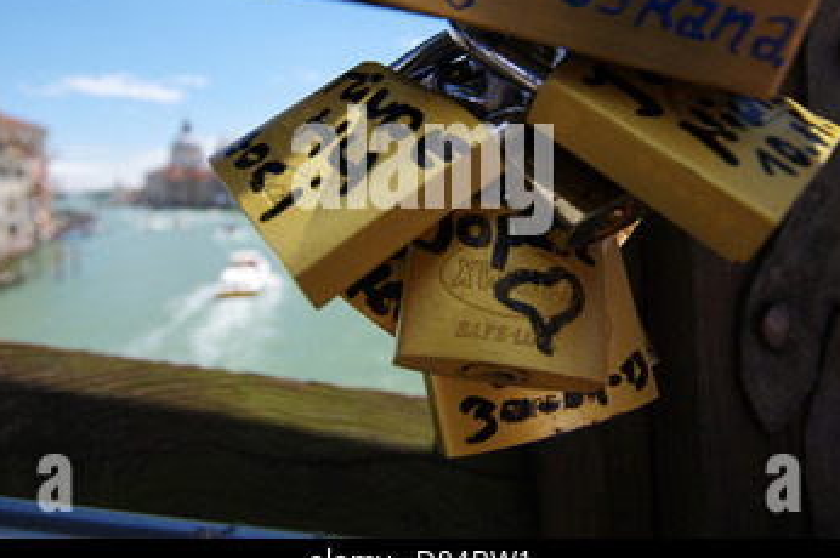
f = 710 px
the surface at column 518, row 156 camera distance - 9 cm
far object the surface at column 673, row 180 vs the surface at column 464, row 413 - the surface at column 464, row 413
viewer distance to the padlock shackle near column 501, row 57 - 9 cm
range to the surface at column 520, row 141 - 9 cm
